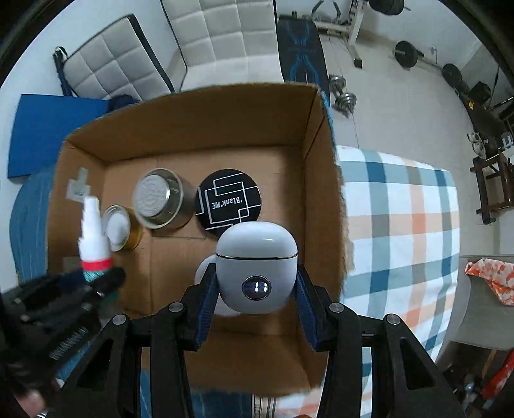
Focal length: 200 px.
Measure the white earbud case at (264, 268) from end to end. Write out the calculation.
Actual size ≈ 4.3 cm
Endpoints: (216, 269), (297, 268)
Size in the image = √((297 - 216)² + (269 - 268)²) = 81 px
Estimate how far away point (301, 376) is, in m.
0.124
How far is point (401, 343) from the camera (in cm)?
4.8
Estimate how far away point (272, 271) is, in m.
0.096
